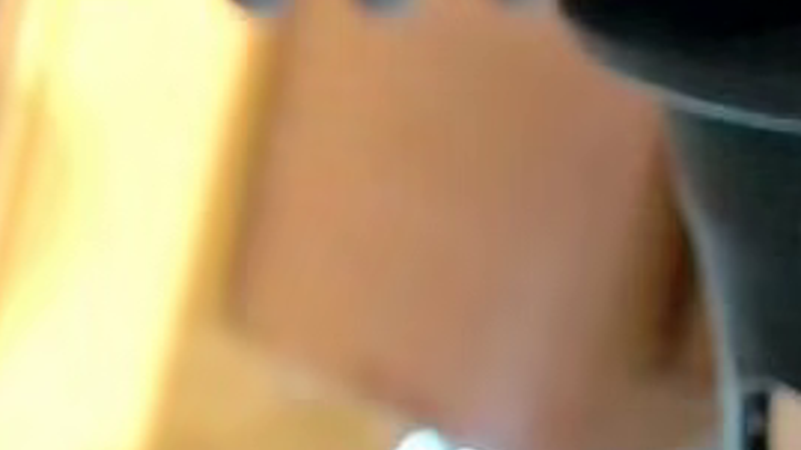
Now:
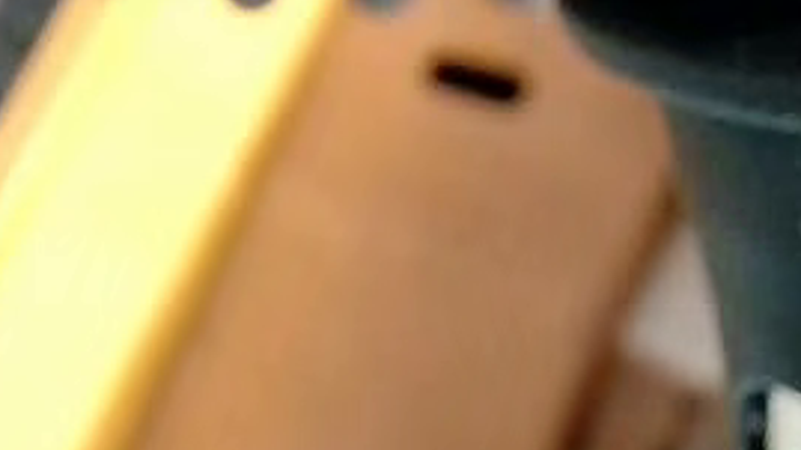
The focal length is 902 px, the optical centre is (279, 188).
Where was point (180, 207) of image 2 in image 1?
out of view
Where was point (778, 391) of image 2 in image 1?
on the gripper
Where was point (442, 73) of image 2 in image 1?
out of view
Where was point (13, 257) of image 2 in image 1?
[65, 43]
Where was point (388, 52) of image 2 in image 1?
out of view
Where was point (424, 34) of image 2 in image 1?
out of view
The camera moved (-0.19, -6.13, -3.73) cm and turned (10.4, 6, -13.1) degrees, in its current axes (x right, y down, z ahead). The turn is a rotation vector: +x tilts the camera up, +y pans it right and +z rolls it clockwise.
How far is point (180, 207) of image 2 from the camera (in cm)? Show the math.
Match in image 1: out of view, so can't triangulate
Estimated depth ~ 59.9 cm
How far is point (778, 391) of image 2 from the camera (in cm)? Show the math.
Match in image 1: it moves with the camera, so can't triangulate
Estimated depth ~ 7.2 cm
